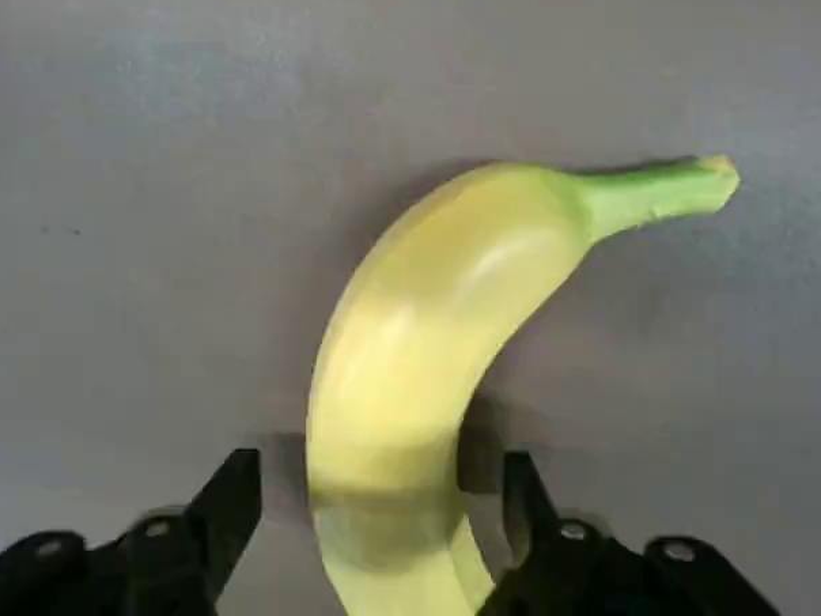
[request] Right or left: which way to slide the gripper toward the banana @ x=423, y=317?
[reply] Right
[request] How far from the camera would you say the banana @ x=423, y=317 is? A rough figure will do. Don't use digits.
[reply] Eleven centimetres
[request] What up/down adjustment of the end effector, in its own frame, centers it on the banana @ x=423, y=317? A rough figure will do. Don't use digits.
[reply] Up by five centimetres
